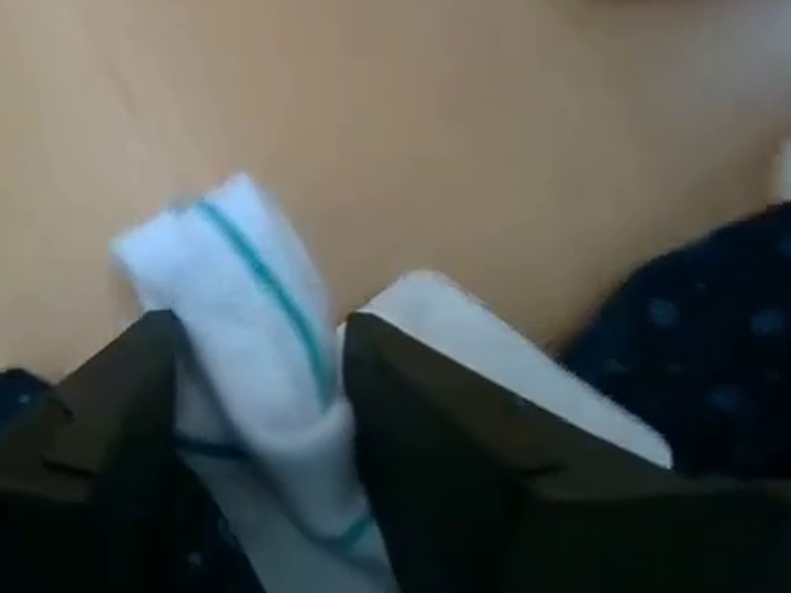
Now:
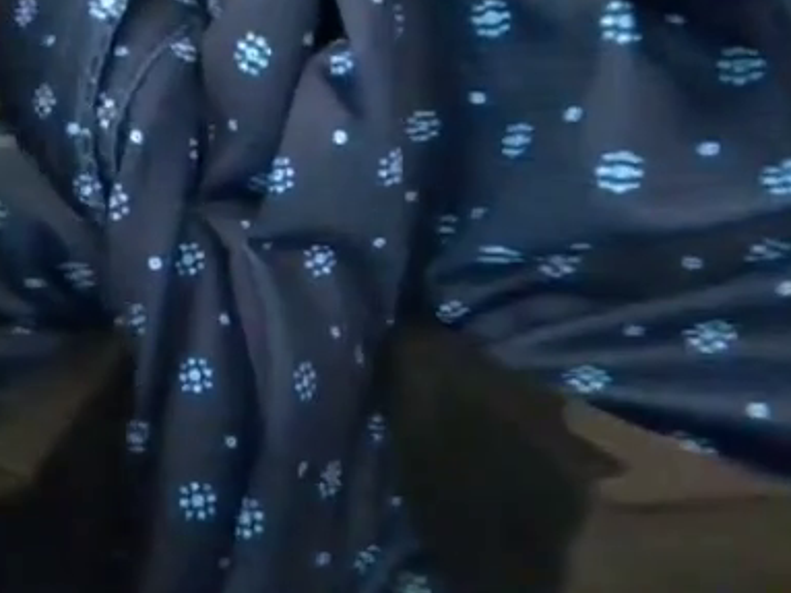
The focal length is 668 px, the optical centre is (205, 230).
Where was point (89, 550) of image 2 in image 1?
on the gripper
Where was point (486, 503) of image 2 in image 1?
on the gripper
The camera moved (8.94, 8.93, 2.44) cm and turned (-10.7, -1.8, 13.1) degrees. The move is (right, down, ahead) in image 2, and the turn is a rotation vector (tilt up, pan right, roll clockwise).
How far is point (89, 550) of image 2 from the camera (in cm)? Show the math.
Same point in image 1: it moves with the camera, so can't triangulate
Depth ~ 7.7 cm
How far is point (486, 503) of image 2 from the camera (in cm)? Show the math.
Same point in image 1: it moves with the camera, so can't triangulate
Depth ~ 7.6 cm
